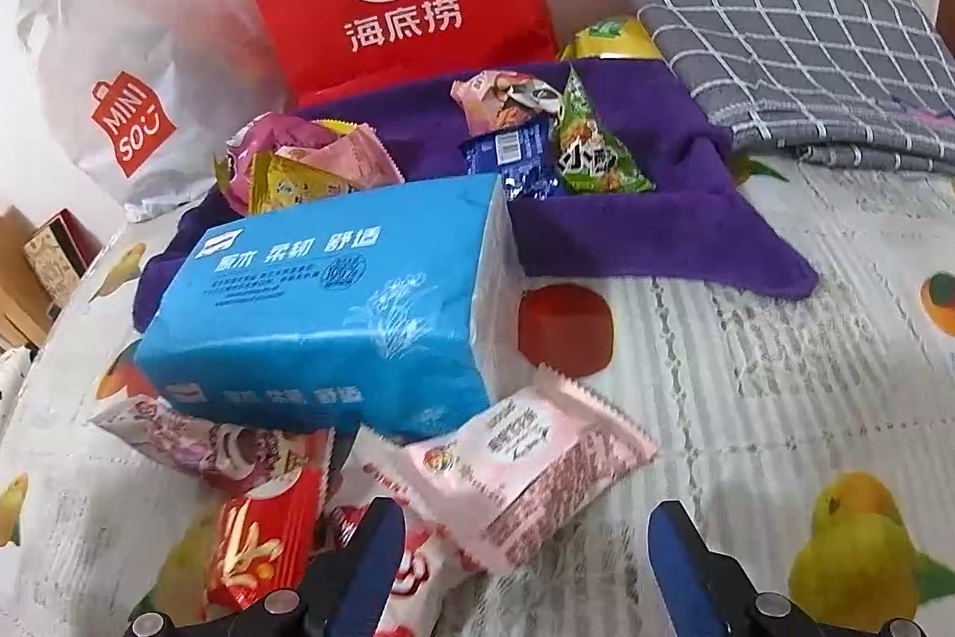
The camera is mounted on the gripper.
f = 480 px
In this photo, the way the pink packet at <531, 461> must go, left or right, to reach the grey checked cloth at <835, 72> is right.
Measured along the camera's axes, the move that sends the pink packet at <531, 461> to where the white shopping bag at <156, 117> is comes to 12.9 in left, 10.1 in up and 5.4 in forward.
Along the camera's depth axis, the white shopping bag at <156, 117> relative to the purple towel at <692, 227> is farther.
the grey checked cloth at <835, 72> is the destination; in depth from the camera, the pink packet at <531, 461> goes farther
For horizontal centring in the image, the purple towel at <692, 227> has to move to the left.
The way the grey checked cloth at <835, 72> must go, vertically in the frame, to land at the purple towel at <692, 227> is down.
